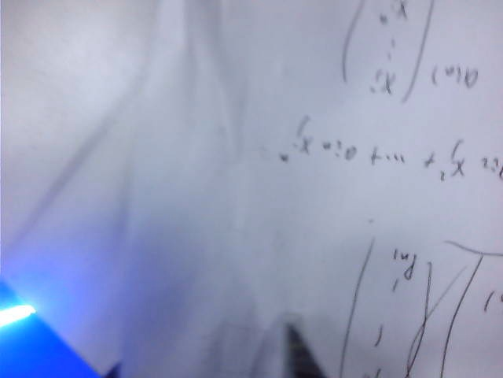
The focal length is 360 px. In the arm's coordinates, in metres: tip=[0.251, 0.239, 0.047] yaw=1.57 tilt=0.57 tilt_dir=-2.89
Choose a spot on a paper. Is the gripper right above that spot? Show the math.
Paper: at (313, 169)
Where the gripper would land: (240, 301)
Error right in the picture ≈ 0.022 m
Error up in the picture ≈ 0.044 m
Picture right, in the arm's axes = (cos(yaw), sin(yaw)) = (cos(1.57), sin(1.57)) = (0.001, 1.000)
Picture up, in the arm's axes = (-sin(yaw), cos(yaw)) = (-1.000, 0.001)
Move = error right × picture right + error up × picture up = 0.022 × (0.001, 1.000) + 0.044 × (-1.000, 0.001) = (-0.044, 0.022) m
Goal = tip + move = (0.251, 0.239) + (-0.044, 0.022) = (0.207, 0.261) m
Distance to move = √((-0.044)² + 0.022²) = 0.049 m
Lined up (within 0.02 m)? 0.049 ≥ 0.02, so no
